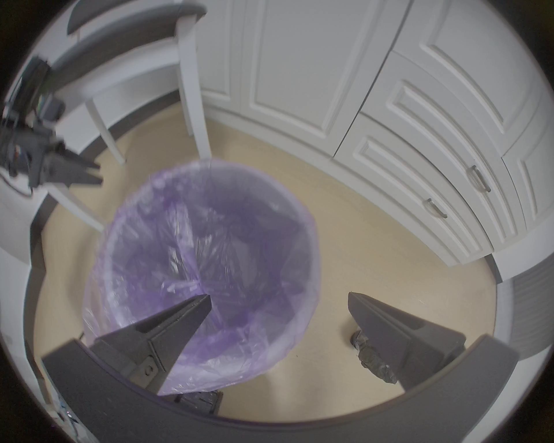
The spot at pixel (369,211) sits 19.8 inches from the camera.
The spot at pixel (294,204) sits 6.5 inches from the camera.
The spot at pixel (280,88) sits 14.4 inches from the camera.
